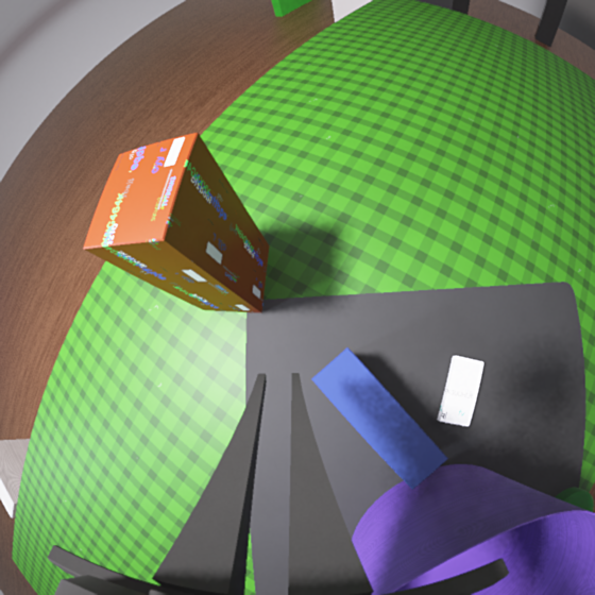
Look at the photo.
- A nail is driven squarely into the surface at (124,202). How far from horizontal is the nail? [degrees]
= 90
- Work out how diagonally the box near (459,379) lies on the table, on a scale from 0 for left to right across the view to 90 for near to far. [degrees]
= 73
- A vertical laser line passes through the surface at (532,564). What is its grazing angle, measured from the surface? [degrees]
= 4
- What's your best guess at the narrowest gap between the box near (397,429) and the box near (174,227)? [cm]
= 8.7
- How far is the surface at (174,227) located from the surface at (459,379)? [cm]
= 25.9
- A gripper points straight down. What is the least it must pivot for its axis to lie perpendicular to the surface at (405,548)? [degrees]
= 86
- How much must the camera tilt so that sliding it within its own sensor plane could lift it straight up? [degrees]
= 72
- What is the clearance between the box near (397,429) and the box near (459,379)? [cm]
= 2.0
